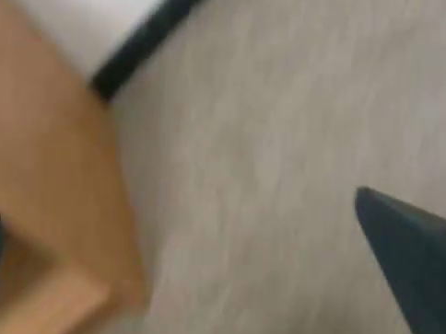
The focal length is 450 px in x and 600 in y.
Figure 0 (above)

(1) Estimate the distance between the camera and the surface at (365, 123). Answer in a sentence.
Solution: That's 55.5 cm.
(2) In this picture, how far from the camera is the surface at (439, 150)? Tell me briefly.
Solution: 50.7 cm, roughly.
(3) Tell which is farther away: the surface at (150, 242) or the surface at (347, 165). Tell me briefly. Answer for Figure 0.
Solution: the surface at (150, 242)
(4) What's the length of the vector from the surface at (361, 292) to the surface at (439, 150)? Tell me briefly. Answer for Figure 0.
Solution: 13.7 cm or so.
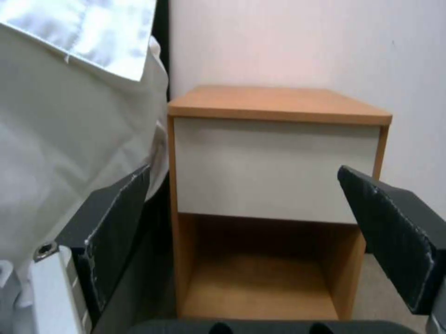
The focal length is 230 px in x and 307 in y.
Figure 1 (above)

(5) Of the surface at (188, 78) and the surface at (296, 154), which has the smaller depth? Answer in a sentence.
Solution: The nearer one is the surface at (296, 154).
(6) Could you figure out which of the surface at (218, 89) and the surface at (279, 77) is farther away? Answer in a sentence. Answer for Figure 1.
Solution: The surface at (279, 77) is the more distant one.
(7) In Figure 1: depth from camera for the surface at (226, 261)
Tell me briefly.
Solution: Roughly 65.1 cm.
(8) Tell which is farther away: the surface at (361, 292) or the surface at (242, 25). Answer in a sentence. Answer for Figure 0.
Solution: The surface at (242, 25) is deeper.
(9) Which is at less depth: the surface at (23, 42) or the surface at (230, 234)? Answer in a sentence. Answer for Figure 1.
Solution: The surface at (23, 42) is closer to the camera.
